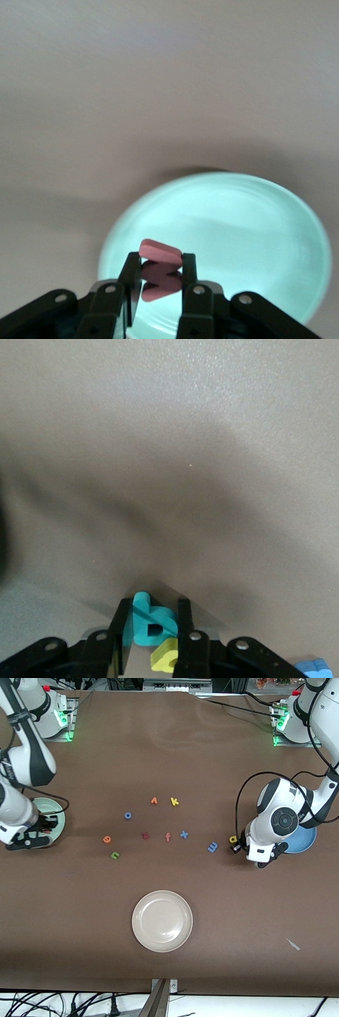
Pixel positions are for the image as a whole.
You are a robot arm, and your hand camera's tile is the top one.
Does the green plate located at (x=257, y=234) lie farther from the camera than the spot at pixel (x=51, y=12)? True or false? True
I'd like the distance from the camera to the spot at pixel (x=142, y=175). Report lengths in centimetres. Around 23.6 centimetres
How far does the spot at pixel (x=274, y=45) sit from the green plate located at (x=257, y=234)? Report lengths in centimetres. Around 15.9 centimetres
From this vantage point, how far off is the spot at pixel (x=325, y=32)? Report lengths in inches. Around 7.9 inches
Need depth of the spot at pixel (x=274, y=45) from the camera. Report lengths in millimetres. Around 204 millimetres
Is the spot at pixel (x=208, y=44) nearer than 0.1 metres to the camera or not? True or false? False
